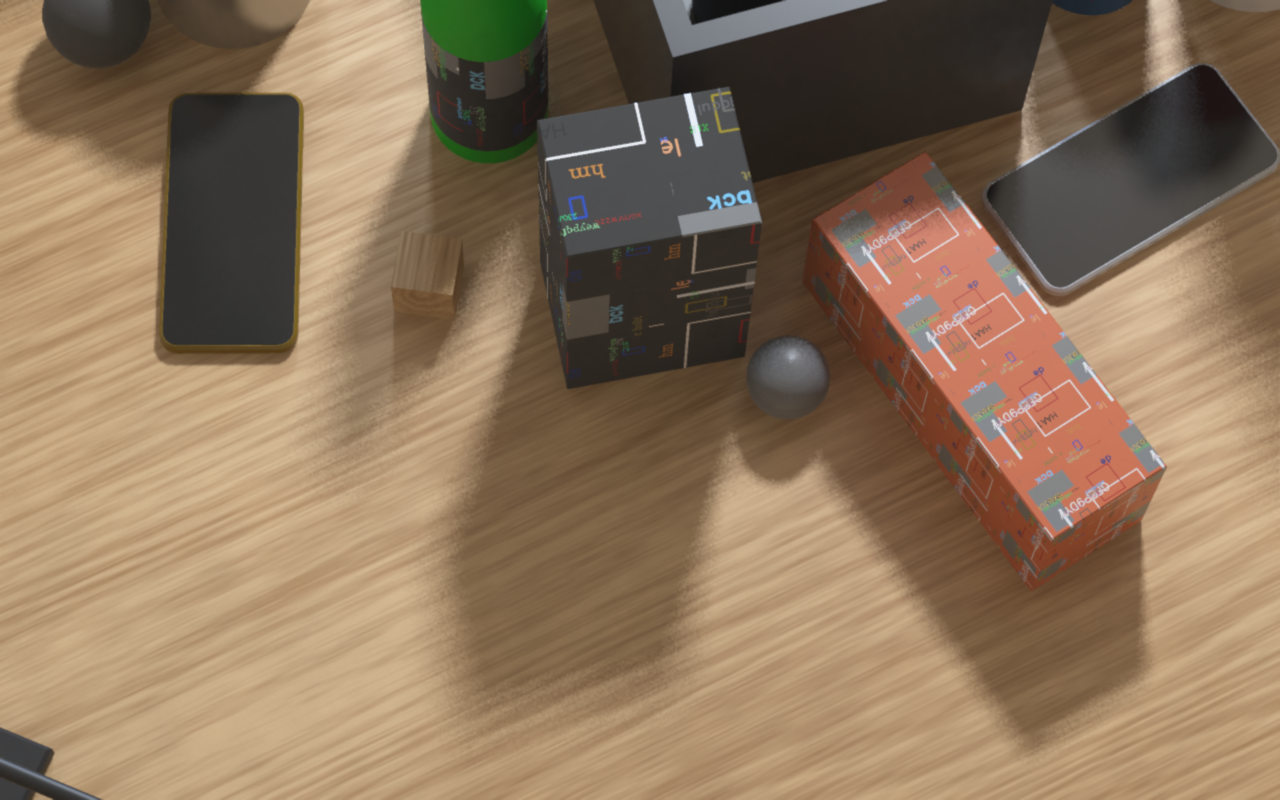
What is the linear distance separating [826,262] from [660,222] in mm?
145

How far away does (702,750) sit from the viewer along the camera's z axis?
5.381 ft

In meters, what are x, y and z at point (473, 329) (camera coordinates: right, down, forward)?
(-0.086, -0.036, 1.721)

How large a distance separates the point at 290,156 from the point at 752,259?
28.5cm

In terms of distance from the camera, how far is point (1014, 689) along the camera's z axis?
1655 millimetres

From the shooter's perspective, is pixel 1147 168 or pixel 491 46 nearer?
pixel 491 46

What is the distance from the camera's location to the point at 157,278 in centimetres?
172.8

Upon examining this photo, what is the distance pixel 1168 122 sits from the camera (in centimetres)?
176.3

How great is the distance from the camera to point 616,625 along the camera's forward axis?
5.456ft

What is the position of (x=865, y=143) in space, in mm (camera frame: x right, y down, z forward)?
(119, -135, 1751)

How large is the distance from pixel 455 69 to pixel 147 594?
30.4cm

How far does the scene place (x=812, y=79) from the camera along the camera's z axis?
5.447ft

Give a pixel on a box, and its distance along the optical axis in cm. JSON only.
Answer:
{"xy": [647, 236], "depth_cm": 155.9}

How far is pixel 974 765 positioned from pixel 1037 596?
94mm

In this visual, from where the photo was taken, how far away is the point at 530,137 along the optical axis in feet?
5.734

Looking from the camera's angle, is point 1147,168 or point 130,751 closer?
point 130,751

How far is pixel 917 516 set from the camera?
1688 mm
